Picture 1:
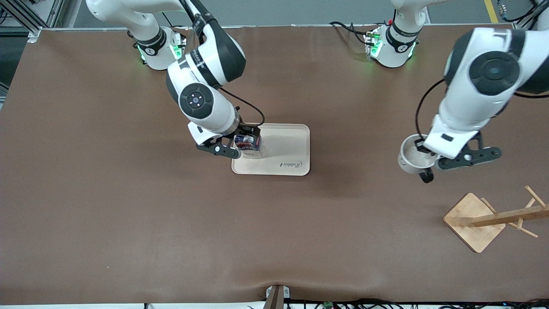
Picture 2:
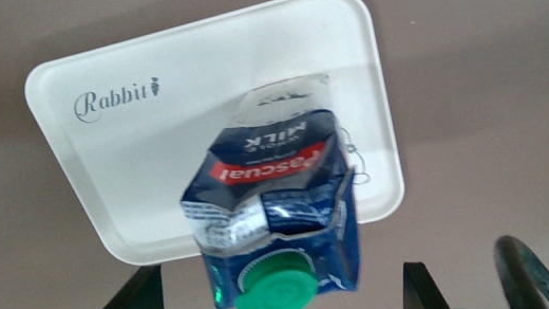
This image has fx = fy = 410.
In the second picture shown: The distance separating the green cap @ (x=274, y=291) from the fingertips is 0.9 cm.
